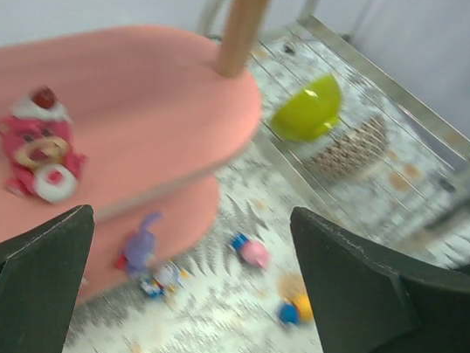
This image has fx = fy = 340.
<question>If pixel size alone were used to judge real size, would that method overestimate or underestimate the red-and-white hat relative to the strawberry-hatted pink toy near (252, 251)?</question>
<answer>overestimate</answer>
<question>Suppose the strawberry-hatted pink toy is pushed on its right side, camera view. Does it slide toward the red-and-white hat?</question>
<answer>yes</answer>
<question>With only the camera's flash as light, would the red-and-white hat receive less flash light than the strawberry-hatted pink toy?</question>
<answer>no</answer>
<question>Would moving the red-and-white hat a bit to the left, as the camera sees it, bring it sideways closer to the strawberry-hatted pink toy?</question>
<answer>no</answer>
